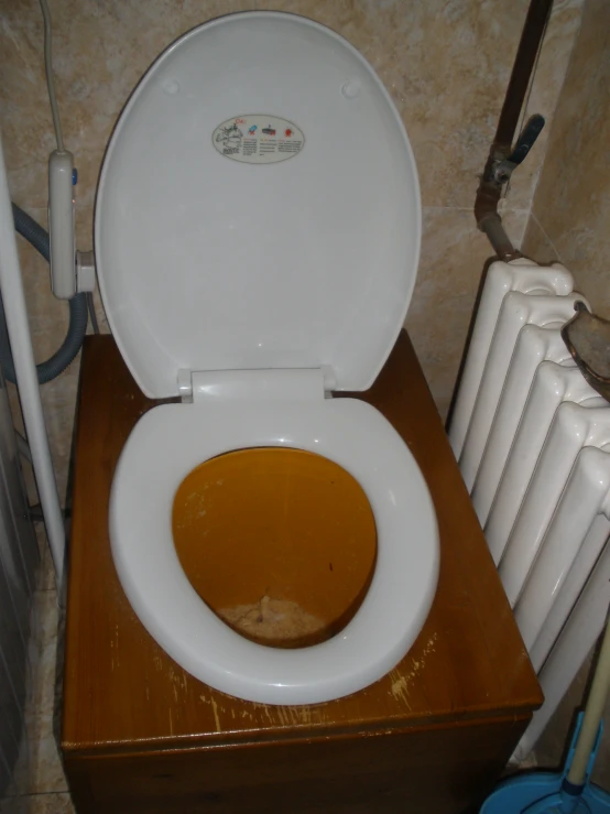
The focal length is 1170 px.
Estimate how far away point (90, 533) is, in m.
1.320
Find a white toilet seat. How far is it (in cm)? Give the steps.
Location: (185, 608)
Edges: (117, 471), (425, 615)
Span in the image = sqrt((425 - 117)^2 + (615 - 471)^2) = 340 px
Actual span ≈ 37.0 cm
Depth = focal length * actual span / span in the image = 1170 * 37.0 / 340 = 127.3 cm
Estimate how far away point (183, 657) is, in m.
1.187
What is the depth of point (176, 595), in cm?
122.5
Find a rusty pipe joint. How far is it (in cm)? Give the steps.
Location: (491, 210)
Edges: (492, 148), (501, 259)
Span in the image = sqrt((501 - 492)^2 + (259 - 148)^2) = 111 px
Actual span ≈ 13.5 cm
Depth = focal length * actual span / span in the image = 1170 * 13.5 / 111 = 142.3 cm
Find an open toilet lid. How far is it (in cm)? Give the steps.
Location: (257, 207)
Edges: (240, 366), (276, 12)
Span in the image = sqrt((276 - 240)^2 + (366 - 12)^2) = 356 px
Actual span ≈ 39.6 cm
Depth = focal length * actual span / span in the image = 1170 * 39.6 / 356 = 130.1 cm
